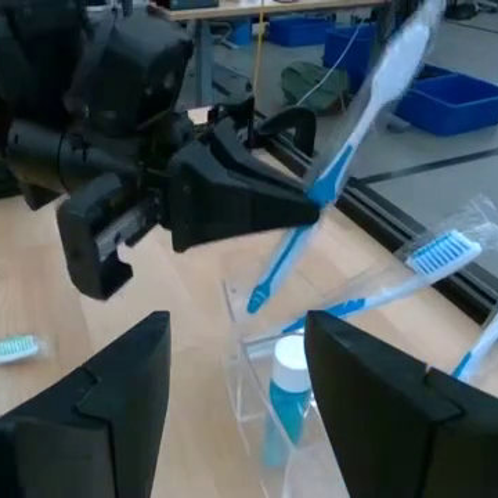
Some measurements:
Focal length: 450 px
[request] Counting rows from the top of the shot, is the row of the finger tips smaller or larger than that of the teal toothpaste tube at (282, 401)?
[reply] smaller
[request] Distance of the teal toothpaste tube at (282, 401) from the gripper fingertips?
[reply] approx. 14.3 cm
